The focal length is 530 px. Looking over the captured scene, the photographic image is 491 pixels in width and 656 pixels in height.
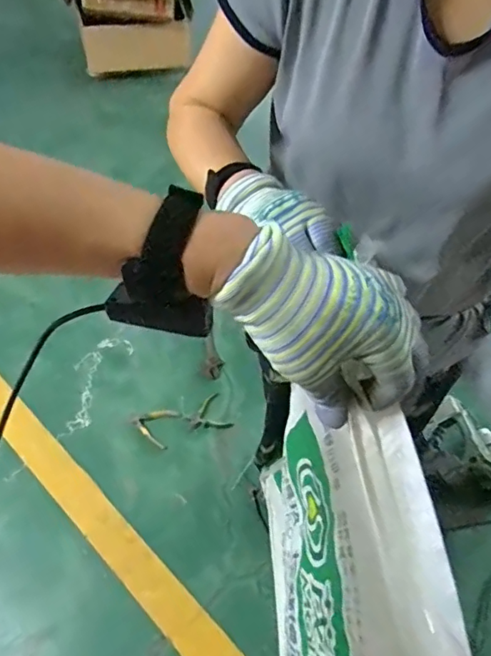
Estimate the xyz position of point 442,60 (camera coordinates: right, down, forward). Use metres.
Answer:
(0.171, -0.232, 0.456)

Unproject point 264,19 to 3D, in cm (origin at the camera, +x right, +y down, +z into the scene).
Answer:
(1.8, -28.8, 49.1)

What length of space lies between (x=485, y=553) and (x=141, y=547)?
0.929 m

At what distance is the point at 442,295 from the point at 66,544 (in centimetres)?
120.0

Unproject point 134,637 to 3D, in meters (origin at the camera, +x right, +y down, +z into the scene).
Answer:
(-0.264, 0.735, 1.252)

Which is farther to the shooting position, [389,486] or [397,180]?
[397,180]

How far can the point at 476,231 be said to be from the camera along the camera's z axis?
0.549 metres

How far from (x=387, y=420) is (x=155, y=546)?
1.197 metres

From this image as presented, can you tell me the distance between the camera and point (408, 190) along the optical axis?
506mm

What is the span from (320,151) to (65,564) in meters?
1.265

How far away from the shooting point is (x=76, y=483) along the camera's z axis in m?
1.432

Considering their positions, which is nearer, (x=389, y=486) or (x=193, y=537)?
(x=389, y=486)

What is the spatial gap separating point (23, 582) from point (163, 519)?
0.374 meters

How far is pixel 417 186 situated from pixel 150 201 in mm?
302

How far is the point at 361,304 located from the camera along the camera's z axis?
0.316m

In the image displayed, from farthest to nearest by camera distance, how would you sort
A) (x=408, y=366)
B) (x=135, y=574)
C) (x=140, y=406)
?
(x=140, y=406), (x=135, y=574), (x=408, y=366)

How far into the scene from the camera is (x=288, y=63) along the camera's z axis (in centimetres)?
51.3

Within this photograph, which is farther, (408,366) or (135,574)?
(135,574)

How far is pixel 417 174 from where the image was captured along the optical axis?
0.498 metres

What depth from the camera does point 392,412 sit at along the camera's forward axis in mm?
366

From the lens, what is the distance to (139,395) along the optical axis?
159.0 centimetres

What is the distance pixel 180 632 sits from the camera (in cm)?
124.6

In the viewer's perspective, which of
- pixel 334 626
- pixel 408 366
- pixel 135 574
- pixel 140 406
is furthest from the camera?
pixel 140 406
